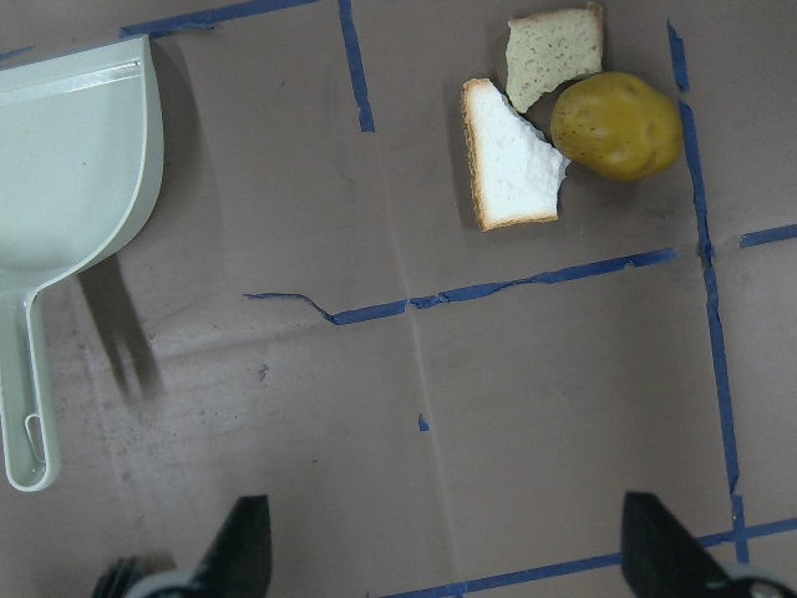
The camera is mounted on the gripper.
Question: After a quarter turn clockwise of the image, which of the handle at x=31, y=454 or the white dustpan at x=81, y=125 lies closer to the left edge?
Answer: the handle

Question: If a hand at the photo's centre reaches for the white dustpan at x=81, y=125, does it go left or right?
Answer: left

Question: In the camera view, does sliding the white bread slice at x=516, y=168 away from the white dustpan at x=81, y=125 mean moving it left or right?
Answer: right

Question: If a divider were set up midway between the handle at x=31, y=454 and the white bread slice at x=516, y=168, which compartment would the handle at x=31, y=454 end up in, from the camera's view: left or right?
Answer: left

